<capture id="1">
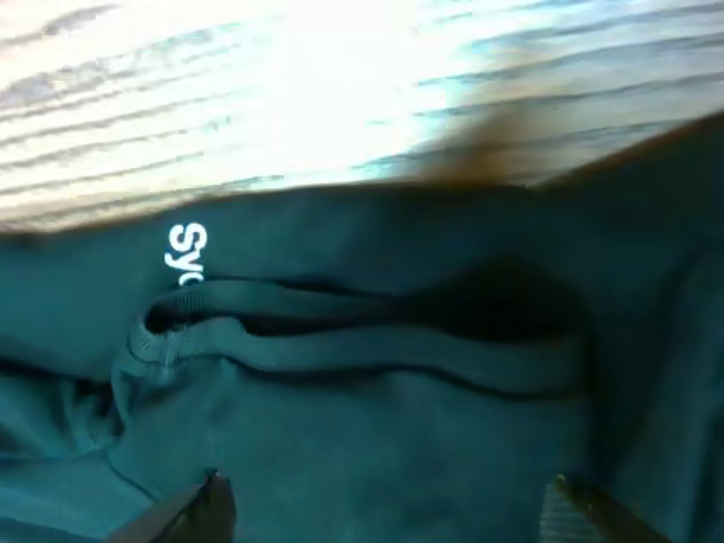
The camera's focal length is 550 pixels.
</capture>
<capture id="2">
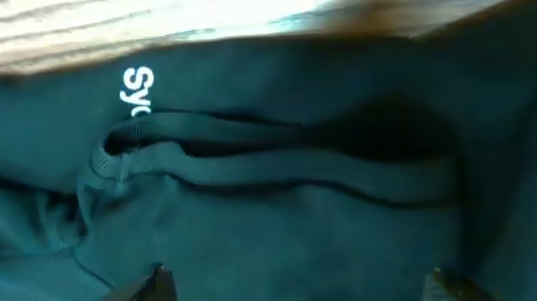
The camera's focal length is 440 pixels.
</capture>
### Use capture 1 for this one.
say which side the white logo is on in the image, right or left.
left

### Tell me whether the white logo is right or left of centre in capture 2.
left

